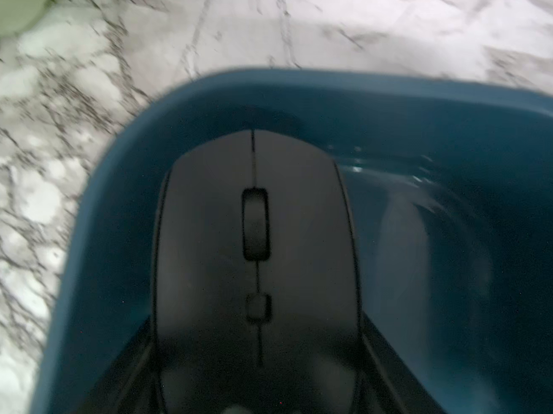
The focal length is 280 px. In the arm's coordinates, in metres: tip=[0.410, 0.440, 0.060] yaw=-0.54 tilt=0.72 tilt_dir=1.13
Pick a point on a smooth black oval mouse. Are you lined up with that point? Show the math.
Smooth black oval mouse: pixel (257, 286)
Where the gripper would land if lowered straight down: (273, 306)
Offset right in the picture ~ 0.000 m
Offset up in the picture ~ 0.016 m
Picture right, in the arm's axes = (cos(yaw), sin(yaw)) = (cos(-0.54), sin(-0.54)) = (0.858, -0.514)
Picture up, in the arm's axes = (-sin(yaw), cos(yaw)) = (0.514, 0.858)
Move = offset right * picture right + offset up * picture up = 0.000 * (0.858, -0.514) + 0.016 * (0.514, 0.858) = (0.008, 0.014) m
New position = tip + move = (0.410, 0.440) + (0.008, 0.014) = (0.418, 0.454) m
Length of the move = sqrt(0.008**2 + 0.014**2) = 0.016 m
Lined up (within 0.02 m)? 0.016 < 0.02, so yes
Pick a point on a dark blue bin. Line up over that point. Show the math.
Dark blue bin: pixel (476, 230)
Where the gripper would land if lowered straight down: (273, 306)
Offset right in the picture ~ 0.093 m
Offset up in the picture ~ 0.033 m
Picture right, in the arm's axes = (cos(yaw), sin(yaw)) = (cos(-0.54), sin(-0.54)) = (0.858, -0.514)
Picture up, in the arm's axes = (-sin(yaw), cos(yaw)) = (0.514, 0.858)
Move = offset right * picture right + offset up * picture up = 0.093 * (0.858, -0.514) + 0.033 * (0.514, 0.858) = (0.097, -0.019) m
New position = tip + move = (0.410, 0.440) + (0.097, -0.019) = (0.507, 0.421) m
Length of the move = sqrt(0.097**2 + (-0.019)**2) = 0.099 m
Already lined up (within 0.02 m)? 0.099 >= 0.02, so no
